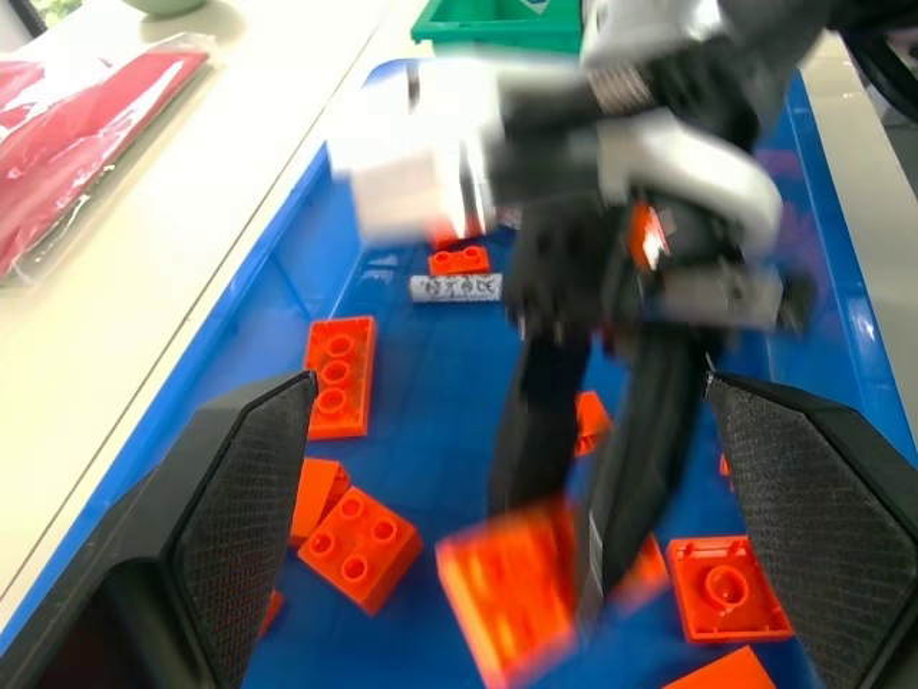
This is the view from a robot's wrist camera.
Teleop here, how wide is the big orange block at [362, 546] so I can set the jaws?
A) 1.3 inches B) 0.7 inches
A)
